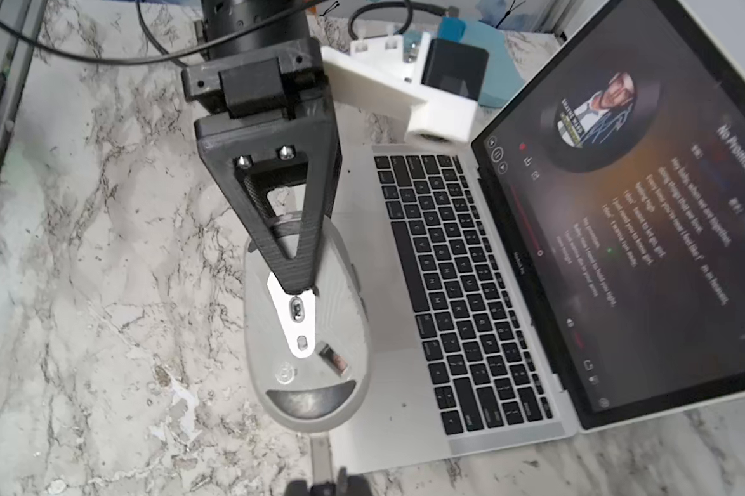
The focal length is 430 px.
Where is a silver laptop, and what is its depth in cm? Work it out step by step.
Position in the image: (627, 265)
Opposite edges: (554, 56), (637, 418)
Apparent span = sqrt((637 - 554)**2 + (418 - 56)**2) = 371 px
Real span ~ 30.2 cm
Depth = focal length * real span / apparent span = 430 * 30.2 / 371 = 35.0 cm
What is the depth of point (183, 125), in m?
0.46
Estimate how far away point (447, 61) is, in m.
0.22
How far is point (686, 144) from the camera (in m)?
0.31
